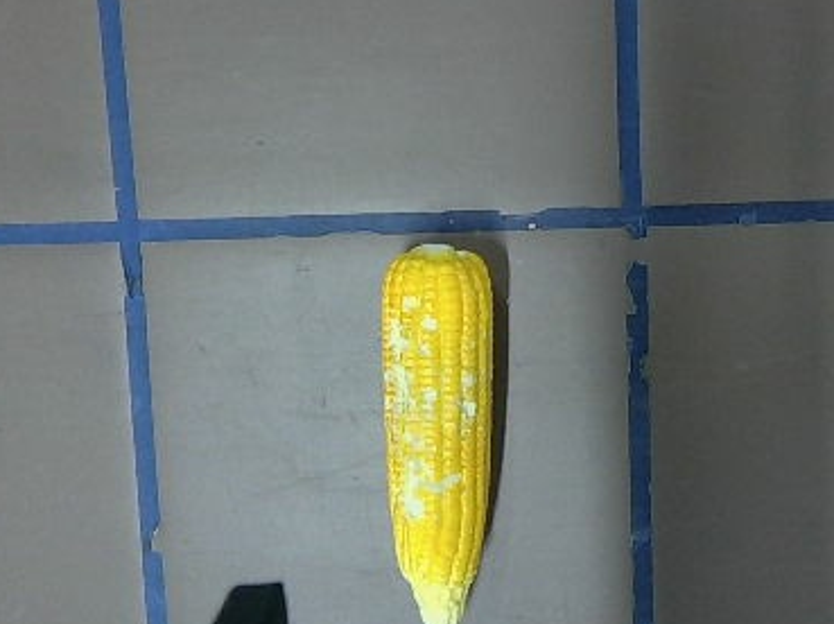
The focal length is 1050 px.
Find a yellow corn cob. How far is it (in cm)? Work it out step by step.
Location: (435, 286)
Edge pixels: (387, 442), (489, 442)
Apparent size = 489 - 387 = 102 px
Real size: about 4.5 cm
Depth = focal length * real size / apparent size = 1050 * 4.5 / 102 = 46.3 cm
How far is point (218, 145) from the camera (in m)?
0.49
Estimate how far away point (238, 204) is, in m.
0.49
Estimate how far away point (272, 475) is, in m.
0.51
